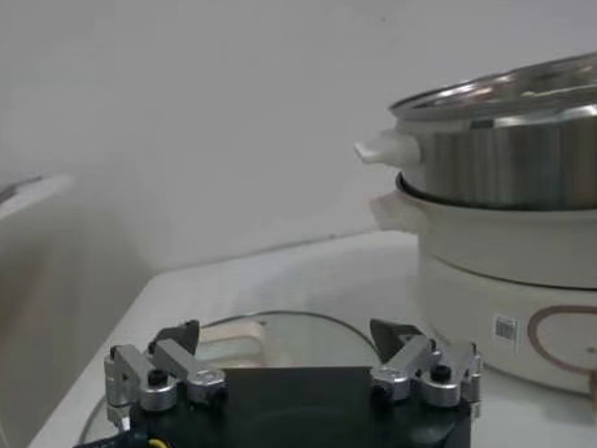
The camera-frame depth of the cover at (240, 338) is 393mm.
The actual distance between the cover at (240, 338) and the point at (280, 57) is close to 459mm.
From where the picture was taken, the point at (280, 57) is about 671mm away.
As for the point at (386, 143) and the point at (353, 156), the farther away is the point at (353, 156).
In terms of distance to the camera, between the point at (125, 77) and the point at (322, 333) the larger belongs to the point at (125, 77).
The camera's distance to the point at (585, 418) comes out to 303mm.
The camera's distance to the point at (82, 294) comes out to 778mm.
